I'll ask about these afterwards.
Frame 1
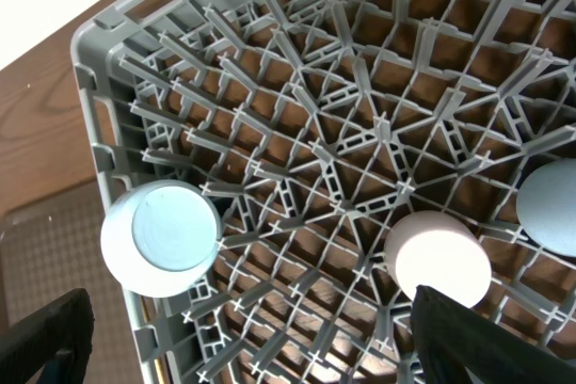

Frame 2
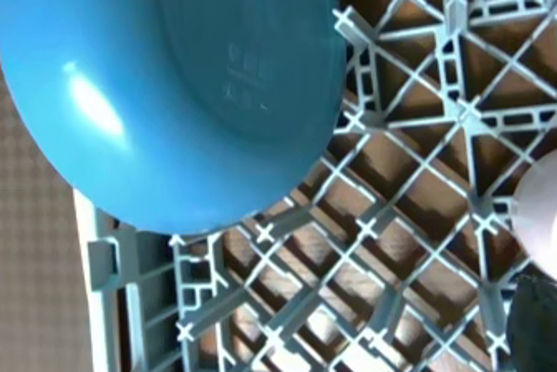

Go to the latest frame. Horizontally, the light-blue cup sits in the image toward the left.
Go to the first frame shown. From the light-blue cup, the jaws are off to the left as seen in the photo.
